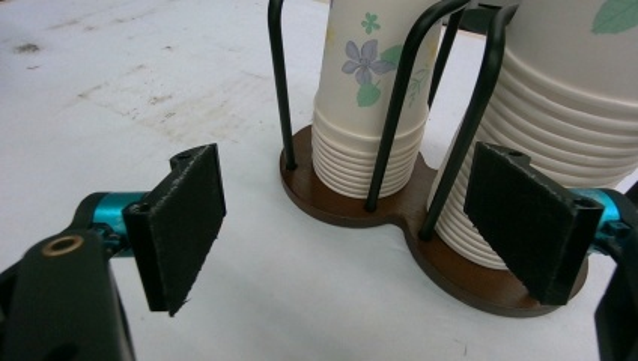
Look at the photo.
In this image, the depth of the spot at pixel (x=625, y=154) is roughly 0.120 m.
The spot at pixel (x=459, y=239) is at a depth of 0.181 m.
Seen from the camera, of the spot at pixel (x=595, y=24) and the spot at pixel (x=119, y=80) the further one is the spot at pixel (x=119, y=80).
